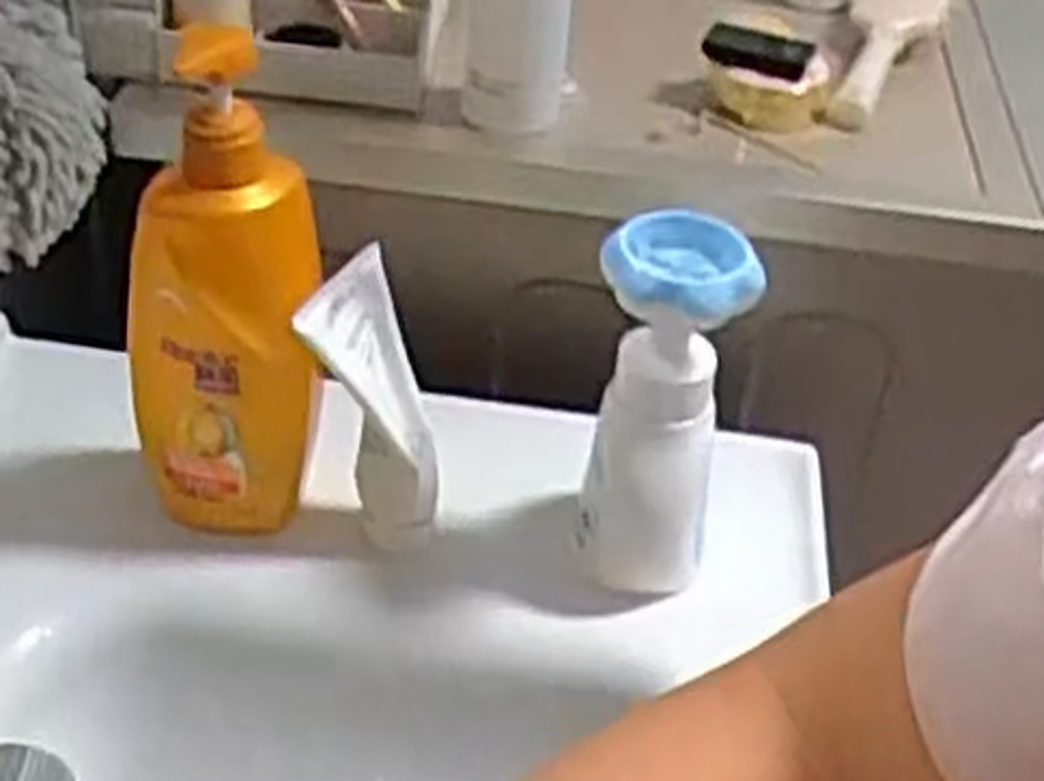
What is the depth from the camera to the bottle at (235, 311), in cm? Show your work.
Opposite edges: (226, 26), (223, 534)
True size across the view ≈ 24.7 cm
Size in pixels = √((226 − 223)² + (534 − 26)²) = 508 px
Focal length ≈ 1550 px
Distance = focal length × true size ÷ size in pixels = 1550 × 24.7 ÷ 508 = 75.4 cm
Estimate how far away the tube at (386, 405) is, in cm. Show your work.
Opposite edges: (332, 273), (408, 546)
True size across the view ≈ 14.5 cm
Size in pixels = √((408 − 332)² + (546 − 273)²) = 283 px
Distance = focal length × true size ÷ size in pixels = 1550 × 14.5 ÷ 283 = 79.4 cm
